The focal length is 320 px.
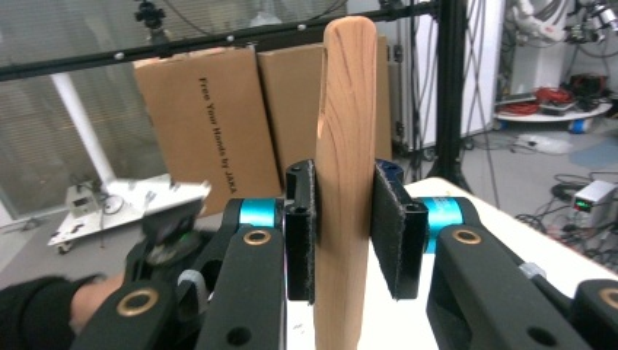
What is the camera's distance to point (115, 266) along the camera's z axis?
163.1 cm

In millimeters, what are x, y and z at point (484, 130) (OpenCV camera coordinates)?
(1333, -332, 2392)

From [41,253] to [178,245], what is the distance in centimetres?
217.1

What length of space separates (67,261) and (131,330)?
2.182 meters

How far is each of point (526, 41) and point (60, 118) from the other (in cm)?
345.3

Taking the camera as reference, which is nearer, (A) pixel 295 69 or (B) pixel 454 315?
(B) pixel 454 315

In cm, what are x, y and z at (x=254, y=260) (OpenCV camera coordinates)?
(-1.1, 1.7, 6.1)

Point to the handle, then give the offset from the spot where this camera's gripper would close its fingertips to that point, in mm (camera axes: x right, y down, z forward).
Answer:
[347, 131], offset (2, -19, -21)

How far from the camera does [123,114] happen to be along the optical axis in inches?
89.21

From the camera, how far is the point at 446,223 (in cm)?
7.9

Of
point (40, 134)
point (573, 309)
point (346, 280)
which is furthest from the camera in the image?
point (40, 134)

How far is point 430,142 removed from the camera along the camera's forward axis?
1.653m

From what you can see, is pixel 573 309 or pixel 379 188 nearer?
pixel 573 309

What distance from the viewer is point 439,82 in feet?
4.272

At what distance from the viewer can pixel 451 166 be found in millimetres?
1418

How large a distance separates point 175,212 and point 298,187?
225 mm

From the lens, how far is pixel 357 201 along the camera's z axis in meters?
0.097

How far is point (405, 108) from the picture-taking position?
207.3cm
